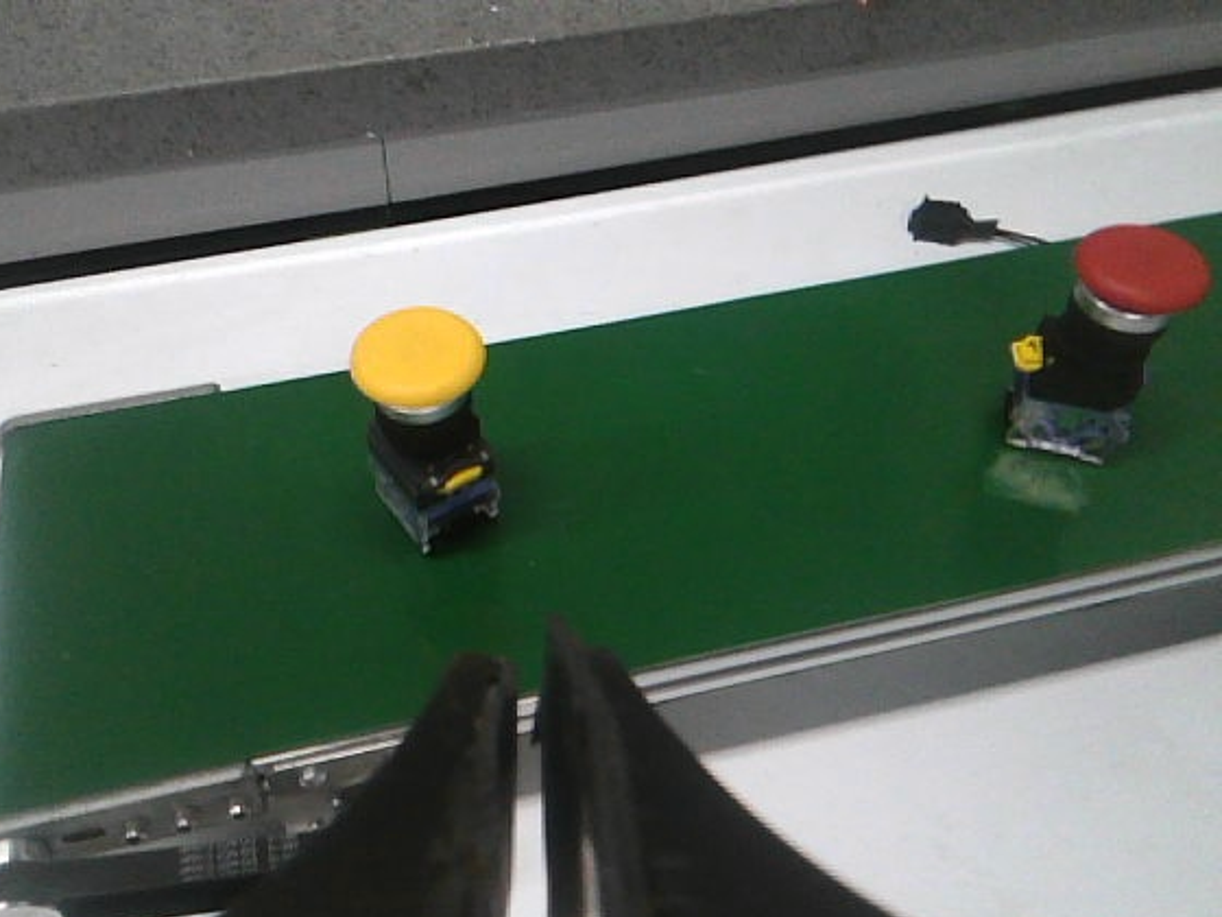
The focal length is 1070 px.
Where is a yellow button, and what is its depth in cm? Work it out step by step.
Location: (420, 359)
Endpoints: (352, 356), (485, 356)
Apparent size = 485 - 352 = 133 px
Physical size ≈ 3.8 cm
Distance from the camera = focal length * physical size / apparent size = 1070 * 3.8 / 133 = 30.6 cm
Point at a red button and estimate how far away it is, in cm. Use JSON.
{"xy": [1137, 267], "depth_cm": 32.9}
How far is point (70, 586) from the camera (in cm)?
34.4
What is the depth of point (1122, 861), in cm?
34.9
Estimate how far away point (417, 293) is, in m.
0.532
